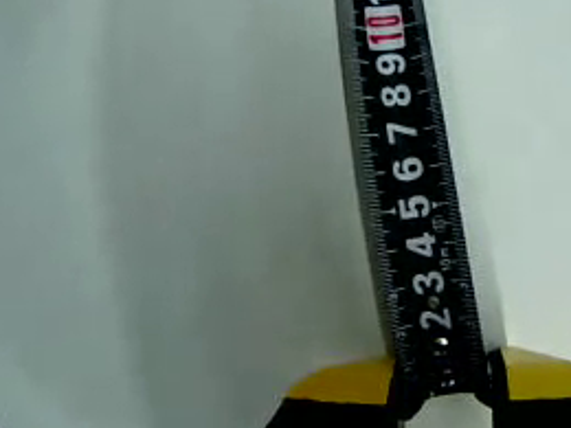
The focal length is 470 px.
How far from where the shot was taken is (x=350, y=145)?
13.6 centimetres

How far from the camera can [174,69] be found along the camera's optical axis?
15.4cm

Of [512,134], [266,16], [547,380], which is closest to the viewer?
[547,380]

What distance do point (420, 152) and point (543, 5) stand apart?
0.222ft

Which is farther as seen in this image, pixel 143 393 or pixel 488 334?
pixel 143 393

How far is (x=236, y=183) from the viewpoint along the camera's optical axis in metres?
0.147

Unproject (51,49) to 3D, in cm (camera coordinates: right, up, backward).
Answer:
(-10.5, 6.2, -17.3)

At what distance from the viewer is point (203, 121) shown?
0.150 metres

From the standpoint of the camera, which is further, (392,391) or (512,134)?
(512,134)

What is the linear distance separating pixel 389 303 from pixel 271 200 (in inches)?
2.01

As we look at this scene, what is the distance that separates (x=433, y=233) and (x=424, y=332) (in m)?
0.025

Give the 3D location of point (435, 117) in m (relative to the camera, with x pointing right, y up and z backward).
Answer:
(0.037, 0.024, -0.109)

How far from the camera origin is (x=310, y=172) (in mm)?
140

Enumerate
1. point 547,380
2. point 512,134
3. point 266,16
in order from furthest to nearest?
point 266,16 > point 512,134 > point 547,380

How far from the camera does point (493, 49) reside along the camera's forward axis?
0.404 ft

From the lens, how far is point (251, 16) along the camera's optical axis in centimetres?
14.6

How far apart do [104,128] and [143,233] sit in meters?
0.041

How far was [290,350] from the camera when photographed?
14.2cm

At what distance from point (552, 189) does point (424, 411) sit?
3.09 inches

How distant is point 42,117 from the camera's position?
17.4cm

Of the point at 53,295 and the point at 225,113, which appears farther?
the point at 53,295

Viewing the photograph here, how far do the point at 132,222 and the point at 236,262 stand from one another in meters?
0.041

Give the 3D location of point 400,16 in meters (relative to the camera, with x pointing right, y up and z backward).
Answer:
(0.029, 0.052, -0.111)
